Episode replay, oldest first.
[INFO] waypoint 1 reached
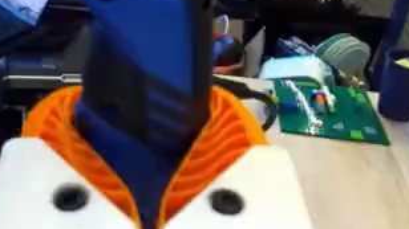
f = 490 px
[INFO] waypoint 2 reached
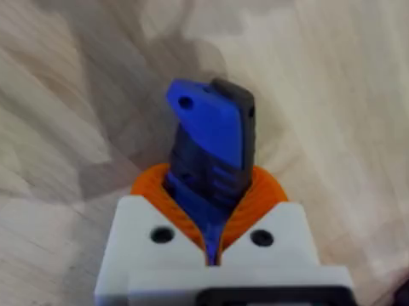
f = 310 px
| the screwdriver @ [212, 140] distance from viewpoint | 156 mm. |
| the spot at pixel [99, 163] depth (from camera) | 189 mm. |
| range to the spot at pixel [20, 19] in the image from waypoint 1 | 1034 mm. |
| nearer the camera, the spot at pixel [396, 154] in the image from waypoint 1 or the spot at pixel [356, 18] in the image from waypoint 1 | The spot at pixel [396, 154] in the image from waypoint 1. |
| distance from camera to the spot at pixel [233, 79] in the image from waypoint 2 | 198 mm. |
